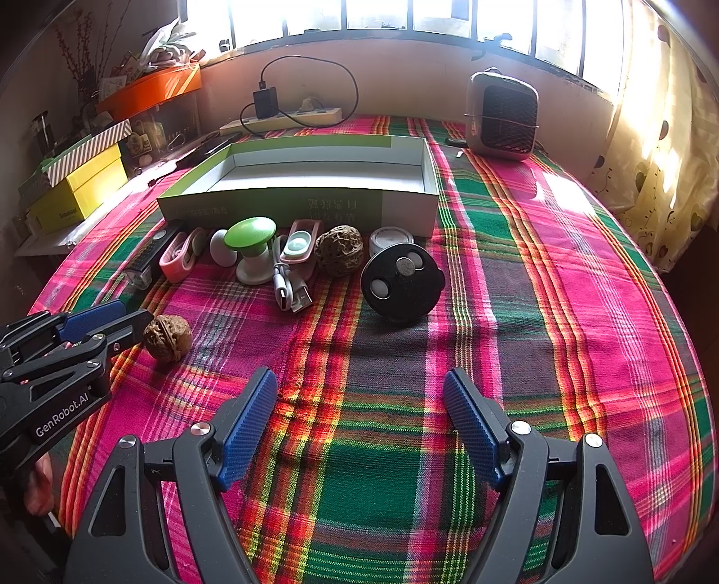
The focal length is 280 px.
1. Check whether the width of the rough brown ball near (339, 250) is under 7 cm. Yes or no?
Yes.
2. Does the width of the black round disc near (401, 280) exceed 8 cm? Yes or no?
No.
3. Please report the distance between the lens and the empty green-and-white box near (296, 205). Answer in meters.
~0.186 m.
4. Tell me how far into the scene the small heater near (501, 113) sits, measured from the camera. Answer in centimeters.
~27.9 cm.
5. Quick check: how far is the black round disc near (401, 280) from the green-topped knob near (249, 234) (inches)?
~3.6 in.
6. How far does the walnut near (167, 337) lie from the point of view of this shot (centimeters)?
~11.4 cm.
